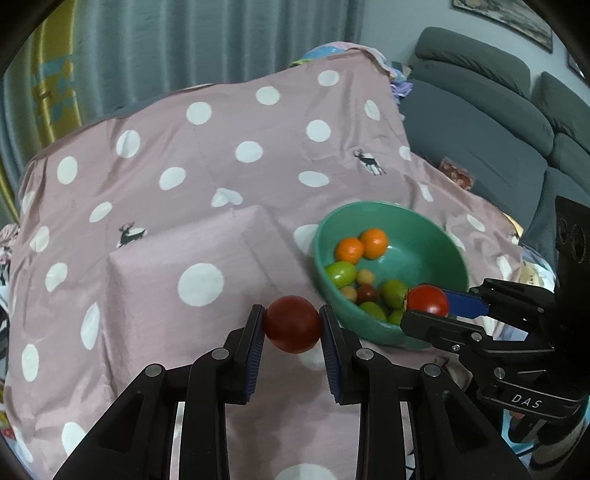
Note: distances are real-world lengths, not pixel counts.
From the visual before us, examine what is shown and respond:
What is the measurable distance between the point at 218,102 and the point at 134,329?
0.569m

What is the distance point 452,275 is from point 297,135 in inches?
19.87

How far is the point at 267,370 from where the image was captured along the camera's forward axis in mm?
223

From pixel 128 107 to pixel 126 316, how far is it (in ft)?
1.921

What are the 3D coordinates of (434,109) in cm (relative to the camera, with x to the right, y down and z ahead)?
(50.8, -51.1, 57.8)

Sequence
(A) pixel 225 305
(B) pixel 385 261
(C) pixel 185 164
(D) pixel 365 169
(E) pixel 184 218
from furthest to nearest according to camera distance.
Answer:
(D) pixel 365 169 → (C) pixel 185 164 → (E) pixel 184 218 → (B) pixel 385 261 → (A) pixel 225 305

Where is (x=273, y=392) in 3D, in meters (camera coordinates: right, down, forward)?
(-0.019, 0.140, 0.196)

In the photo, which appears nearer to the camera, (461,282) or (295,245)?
(461,282)

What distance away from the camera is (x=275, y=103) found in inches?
21.22

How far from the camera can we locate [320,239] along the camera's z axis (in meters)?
0.272

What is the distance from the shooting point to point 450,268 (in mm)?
262

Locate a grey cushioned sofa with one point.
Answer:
(479, 122)

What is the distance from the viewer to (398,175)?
1.868ft

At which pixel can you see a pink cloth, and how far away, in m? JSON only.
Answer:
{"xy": [229, 155], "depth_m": 0.515}

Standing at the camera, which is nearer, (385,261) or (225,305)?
(225,305)

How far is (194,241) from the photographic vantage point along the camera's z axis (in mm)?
329

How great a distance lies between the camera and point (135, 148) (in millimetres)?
420

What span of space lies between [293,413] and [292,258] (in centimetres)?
18.6

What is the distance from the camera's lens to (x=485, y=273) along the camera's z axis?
0.339m
